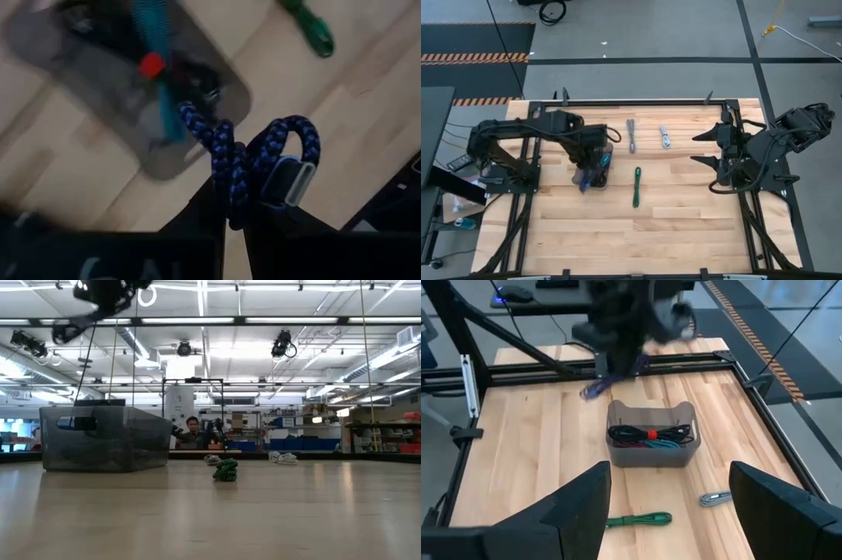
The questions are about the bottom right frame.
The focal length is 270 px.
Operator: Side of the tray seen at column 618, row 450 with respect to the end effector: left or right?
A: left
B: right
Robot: A: left
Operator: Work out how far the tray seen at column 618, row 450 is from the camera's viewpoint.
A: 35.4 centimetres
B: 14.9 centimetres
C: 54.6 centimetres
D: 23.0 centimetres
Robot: C: 54.6 centimetres
